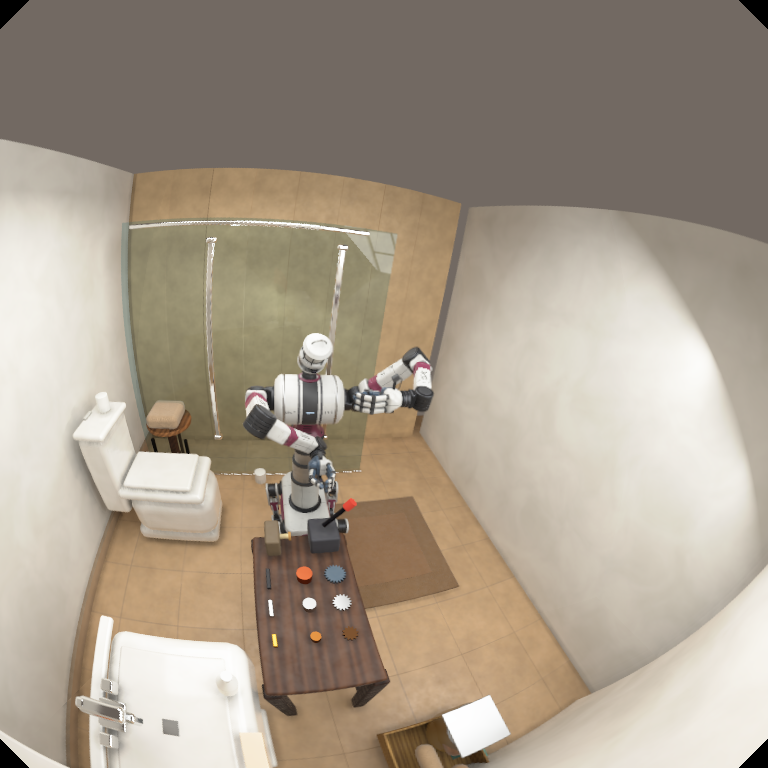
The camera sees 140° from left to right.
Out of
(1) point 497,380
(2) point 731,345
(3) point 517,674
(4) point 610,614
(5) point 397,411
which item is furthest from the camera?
(5) point 397,411

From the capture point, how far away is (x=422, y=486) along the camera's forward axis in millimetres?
2845

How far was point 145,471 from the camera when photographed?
1.604 m

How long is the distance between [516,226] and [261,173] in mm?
2040

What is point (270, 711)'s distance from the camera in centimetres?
91.3

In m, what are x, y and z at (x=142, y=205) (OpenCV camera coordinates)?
(-1.975, -1.460, 1.745)

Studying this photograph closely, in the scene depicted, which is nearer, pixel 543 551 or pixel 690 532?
pixel 690 532

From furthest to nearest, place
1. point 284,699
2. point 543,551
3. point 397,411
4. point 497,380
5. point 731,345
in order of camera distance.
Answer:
point 397,411 → point 497,380 → point 543,551 → point 731,345 → point 284,699

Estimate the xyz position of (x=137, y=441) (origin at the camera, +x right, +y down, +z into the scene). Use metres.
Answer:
(-2.335, 0.545, 2.314)

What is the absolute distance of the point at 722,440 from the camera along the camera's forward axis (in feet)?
2.511

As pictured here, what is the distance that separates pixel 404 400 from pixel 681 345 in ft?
4.354

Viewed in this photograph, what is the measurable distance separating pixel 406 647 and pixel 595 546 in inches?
49.84

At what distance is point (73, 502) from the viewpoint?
1.182 meters

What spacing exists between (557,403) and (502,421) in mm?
574

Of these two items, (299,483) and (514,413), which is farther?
(514,413)

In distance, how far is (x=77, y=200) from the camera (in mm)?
1013

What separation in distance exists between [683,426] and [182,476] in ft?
9.132

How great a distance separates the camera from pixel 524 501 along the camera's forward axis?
2000 millimetres

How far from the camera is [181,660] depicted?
0.520m

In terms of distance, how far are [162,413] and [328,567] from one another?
5.647 ft

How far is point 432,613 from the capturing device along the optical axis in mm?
1668

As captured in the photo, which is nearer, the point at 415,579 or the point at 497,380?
the point at 415,579

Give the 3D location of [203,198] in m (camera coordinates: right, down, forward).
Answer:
(-1.437, -1.477, 1.918)
